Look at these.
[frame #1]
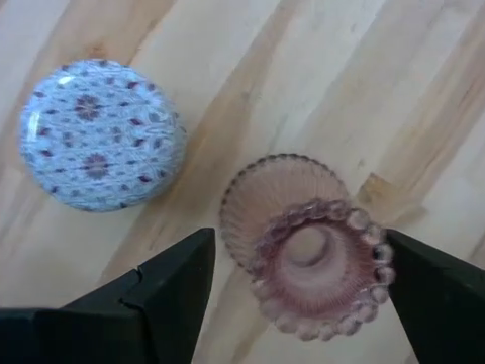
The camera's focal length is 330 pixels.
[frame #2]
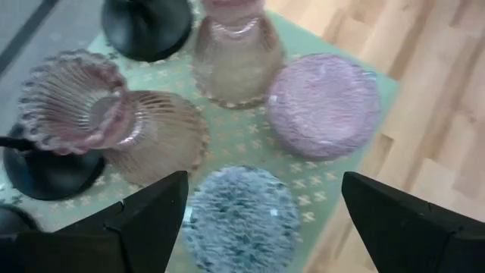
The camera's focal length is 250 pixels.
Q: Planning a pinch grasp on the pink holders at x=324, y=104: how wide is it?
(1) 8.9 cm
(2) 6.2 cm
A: 2
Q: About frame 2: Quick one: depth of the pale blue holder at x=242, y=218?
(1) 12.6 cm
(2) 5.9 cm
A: 1
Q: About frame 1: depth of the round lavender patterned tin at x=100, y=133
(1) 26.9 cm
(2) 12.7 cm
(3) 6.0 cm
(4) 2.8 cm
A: 2
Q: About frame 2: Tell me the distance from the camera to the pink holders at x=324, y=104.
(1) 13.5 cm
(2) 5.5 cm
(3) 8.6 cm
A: 1
